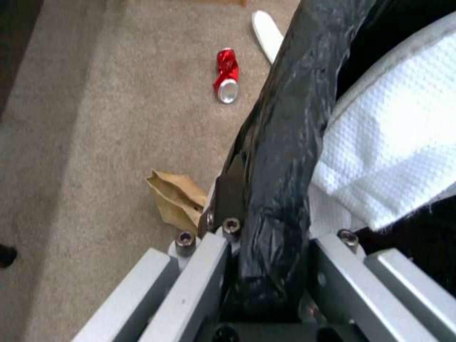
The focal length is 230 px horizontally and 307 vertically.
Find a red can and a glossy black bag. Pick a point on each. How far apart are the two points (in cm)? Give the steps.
Red can: pixel (226, 76), depth ≈ 60.3 cm
Glossy black bag: pixel (280, 142), depth ≈ 7.8 cm
Gap across the image ≈ 17.7 cm
Depth gap = 60.3 - 7.8 = 52.5 cm
Distance = sqrt(gap across the image^2 + depth gap^2) = sqrt(17.7^2 + 52.5^2) = 55.4 cm
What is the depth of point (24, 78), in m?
0.57
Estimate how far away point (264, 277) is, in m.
0.07
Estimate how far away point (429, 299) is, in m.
0.07
